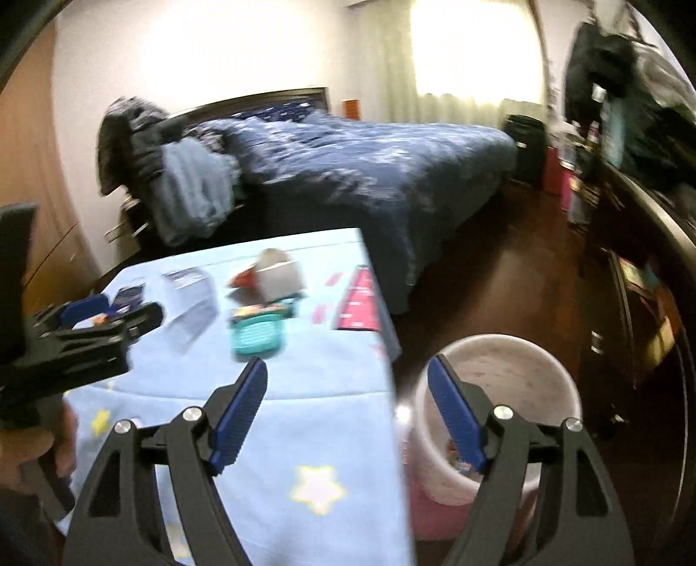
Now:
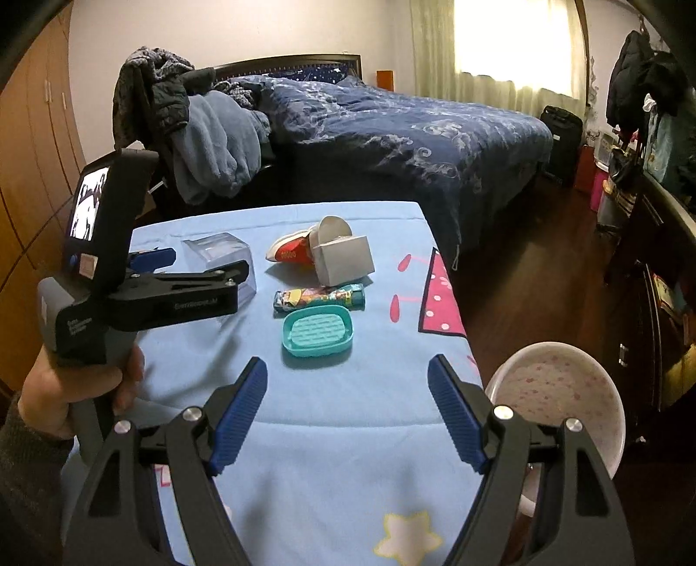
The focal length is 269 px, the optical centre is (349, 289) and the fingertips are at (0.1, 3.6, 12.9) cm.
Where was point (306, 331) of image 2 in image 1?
[248, 335]
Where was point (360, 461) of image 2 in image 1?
[282, 425]
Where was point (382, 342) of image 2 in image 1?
[305, 339]
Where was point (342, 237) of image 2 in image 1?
[278, 263]
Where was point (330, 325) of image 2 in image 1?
[265, 330]
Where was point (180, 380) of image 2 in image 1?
[161, 379]
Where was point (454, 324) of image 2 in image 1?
[368, 322]
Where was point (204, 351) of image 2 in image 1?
[179, 357]
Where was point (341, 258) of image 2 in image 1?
[275, 280]
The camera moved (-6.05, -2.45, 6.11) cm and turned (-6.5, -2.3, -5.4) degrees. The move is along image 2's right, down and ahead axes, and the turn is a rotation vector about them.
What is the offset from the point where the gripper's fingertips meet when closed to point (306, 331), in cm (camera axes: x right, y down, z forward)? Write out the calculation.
Match in image 1: (248, 335)
Lens distortion: too large to triangulate
Depth ≈ 20.2 cm
Right of the camera = (x - centre x) * depth / focal length = (306 - 349) * 20.2 / 269 = -3.2 cm
Down from the camera = (y - centre y) * depth / focal length = (331 - 289) * 20.2 / 269 = 3.2 cm
From the fingertips = (right, down, depth) - fingertips = (-3.2, 3.2, 20.2) - (0.1, 3.6, 12.9) = (-3.3, -0.4, 7.3) cm
Would the fingertips close on that exact spot? no
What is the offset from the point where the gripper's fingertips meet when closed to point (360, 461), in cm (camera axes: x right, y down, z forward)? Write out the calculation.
Match in image 1: (282, 425)
Lens distortion: too large to triangulate
Depth ≈ 13.8 cm
Right of the camera ≈ 0.7 cm
Down from the camera ≈ 10.4 cm
From the fingertips = (right, down, depth) - fingertips = (0.7, 10.4, 13.8) - (0.1, 3.6, 12.9) = (0.6, 6.8, 0.9) cm
Would the fingertips close on that exact spot? no
